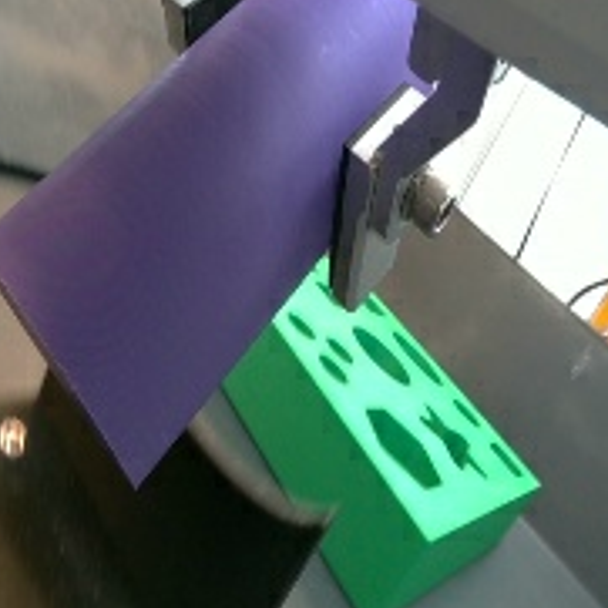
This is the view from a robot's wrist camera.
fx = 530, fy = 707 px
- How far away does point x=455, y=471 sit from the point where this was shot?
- Close to 32.9 cm.
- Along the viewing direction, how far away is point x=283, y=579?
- Depth: 15.8 cm.
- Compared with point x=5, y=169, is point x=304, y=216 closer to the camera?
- yes
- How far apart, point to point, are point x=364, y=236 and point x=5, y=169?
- Estimated: 31.4 cm.
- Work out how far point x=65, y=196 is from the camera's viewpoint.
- That's 9.8 cm.
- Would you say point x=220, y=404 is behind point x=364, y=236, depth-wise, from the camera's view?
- yes
